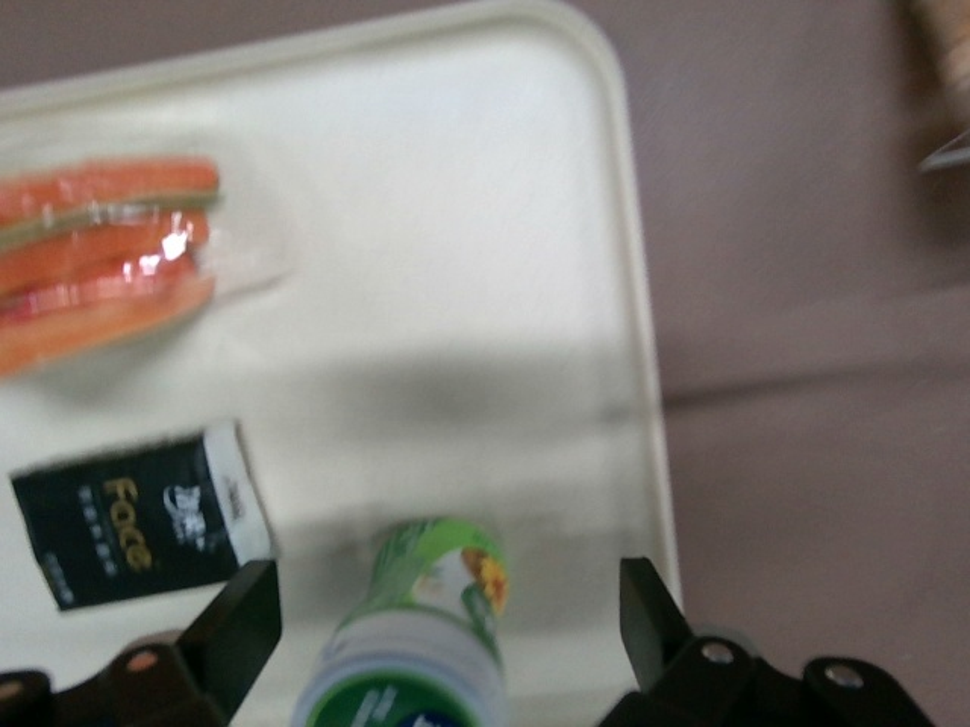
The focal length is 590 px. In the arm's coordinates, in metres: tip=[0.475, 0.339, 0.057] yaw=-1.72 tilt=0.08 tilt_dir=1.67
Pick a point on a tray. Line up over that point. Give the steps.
Tray: pixel (446, 356)
Where the gripper would land: (480, 481)
Offset right in the image ≈ -0.011 m
Offset up in the image ≈ 0.047 m
Image right, in the arm's axes = (cos(yaw), sin(yaw)) = (cos(-1.72), sin(-1.72)) = (-0.149, -0.989)
Image up, in the arm's axes = (-sin(yaw), cos(yaw)) = (0.989, -0.149)
Move = offset right · image right + offset up · image up = -0.011 · (-0.149, -0.989) + 0.047 · (0.989, -0.149) = (0.048, 0.004) m
Goal = tip + move = (0.475, 0.339) + (0.048, 0.004) = (0.523, 0.343) m
Length of the move = √(0.048² + 0.004²) = 0.048 m
Lined up before moving (within 0.02 m)? 0.048 ≥ 0.02, so no
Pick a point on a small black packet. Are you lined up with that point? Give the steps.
Small black packet: pixel (162, 515)
Where the gripper would land: (480, 481)
Offset right in the image ≈ -0.106 m
Offset up in the image ≈ -0.003 m
Image right, in the arm's axes = (cos(yaw), sin(yaw)) = (cos(-1.72), sin(-1.72)) = (-0.149, -0.989)
Image up, in the arm's axes = (-sin(yaw), cos(yaw)) = (0.989, -0.149)
Move = offset right · image right + offset up · image up = -0.106 · (-0.149, -0.989) + (-0.003) · (0.989, -0.149) = (0.013, 0.105) m
Goal = tip + move = (0.475, 0.339) + (0.013, 0.105) = (0.488, 0.444) m
Length of the move = √(0.013² + 0.105²) = 0.106 m
Lined up (within 0.02 m)? 0.106 ≥ 0.02, so no
